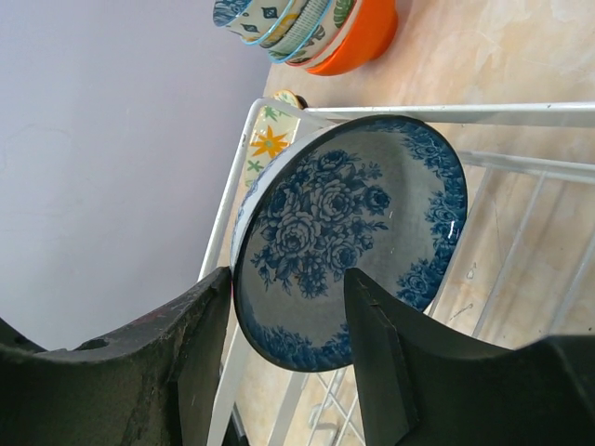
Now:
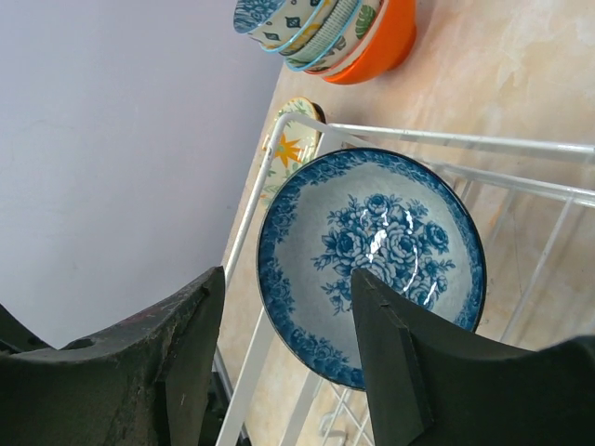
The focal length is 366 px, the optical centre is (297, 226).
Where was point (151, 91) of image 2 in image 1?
[141, 92]
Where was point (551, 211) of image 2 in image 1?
[531, 191]
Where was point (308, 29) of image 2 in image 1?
[285, 19]
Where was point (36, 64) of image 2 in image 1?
[25, 68]
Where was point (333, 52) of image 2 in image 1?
[312, 42]
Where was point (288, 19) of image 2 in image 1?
[265, 10]
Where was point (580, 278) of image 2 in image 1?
[559, 256]
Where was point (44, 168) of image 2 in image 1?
[36, 172]
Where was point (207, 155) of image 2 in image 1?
[200, 155]
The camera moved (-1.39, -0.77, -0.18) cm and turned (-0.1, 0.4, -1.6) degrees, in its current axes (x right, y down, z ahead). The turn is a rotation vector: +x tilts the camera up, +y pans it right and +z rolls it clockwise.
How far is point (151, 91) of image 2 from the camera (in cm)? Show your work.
Same point in image 1: (141, 92)
Lens distortion: small
With the camera's turn undone = (141, 92) rotated by (0.1, -0.4, 1.6) degrees = (142, 87)
Parallax in x = 142 - 151 = -9 px, too small to triangulate
Depth by eye ≈ 61.3 cm
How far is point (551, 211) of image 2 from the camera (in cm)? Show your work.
Same point in image 1: (531, 191)
Lens distortion: small
With the camera's turn undone = (531, 191) rotated by (0.1, -0.4, 1.6) degrees = (528, 197)
Parallax in x = 528 - 551 = -23 px
Pixels from centre = 528 - 297 = 231 px
Depth = (focal length * move right - pixels from centre * move ahead) / parallax = (366 * (-1.39) - 231 * (-0.18)) / (-23) = (-508.74 - (-41.58)) / (-23) = -467.16 / (-23) = 20.3 cm
